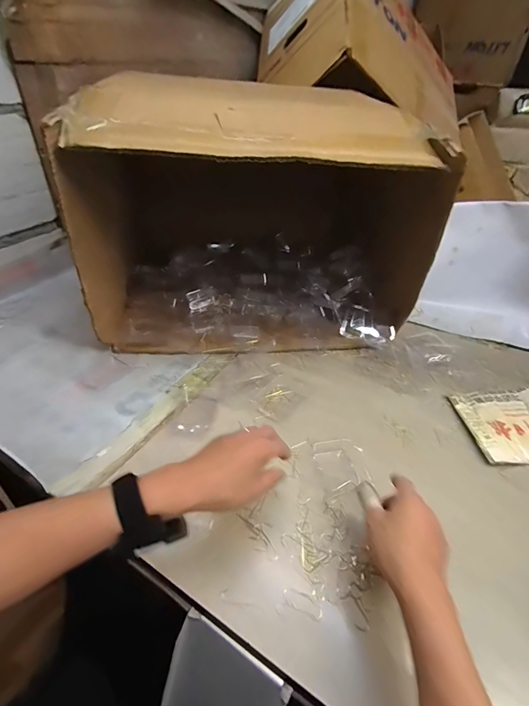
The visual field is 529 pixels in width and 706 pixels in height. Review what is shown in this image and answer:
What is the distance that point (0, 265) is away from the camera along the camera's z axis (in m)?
0.730

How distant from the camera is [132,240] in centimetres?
82.7

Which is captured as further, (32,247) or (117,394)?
(32,247)

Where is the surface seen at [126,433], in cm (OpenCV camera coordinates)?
(-20.4, 11.9, 52.6)

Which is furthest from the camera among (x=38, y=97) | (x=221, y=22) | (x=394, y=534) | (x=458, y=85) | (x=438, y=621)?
(x=458, y=85)

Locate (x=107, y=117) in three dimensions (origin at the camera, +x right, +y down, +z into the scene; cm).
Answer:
(-21.5, -32.2, 48.4)

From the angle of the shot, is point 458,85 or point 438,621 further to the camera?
point 458,85

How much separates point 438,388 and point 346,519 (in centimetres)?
31.6

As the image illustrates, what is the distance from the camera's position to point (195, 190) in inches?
31.29

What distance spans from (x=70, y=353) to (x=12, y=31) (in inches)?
21.23

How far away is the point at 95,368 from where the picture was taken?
24.50 inches

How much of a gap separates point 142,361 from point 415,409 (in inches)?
19.04

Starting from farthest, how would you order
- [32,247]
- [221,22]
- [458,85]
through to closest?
[458,85] → [221,22] → [32,247]

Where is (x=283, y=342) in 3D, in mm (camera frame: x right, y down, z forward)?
(36, -21, 687)

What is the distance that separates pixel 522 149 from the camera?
5.774 ft

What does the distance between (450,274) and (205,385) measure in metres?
0.630

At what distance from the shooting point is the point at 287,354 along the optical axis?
684 millimetres

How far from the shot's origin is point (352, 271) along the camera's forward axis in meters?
0.751

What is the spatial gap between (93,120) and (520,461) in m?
0.762

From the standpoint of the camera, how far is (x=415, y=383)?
25.07 inches

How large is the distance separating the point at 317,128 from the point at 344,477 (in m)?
0.522

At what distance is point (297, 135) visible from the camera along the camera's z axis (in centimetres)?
51.9
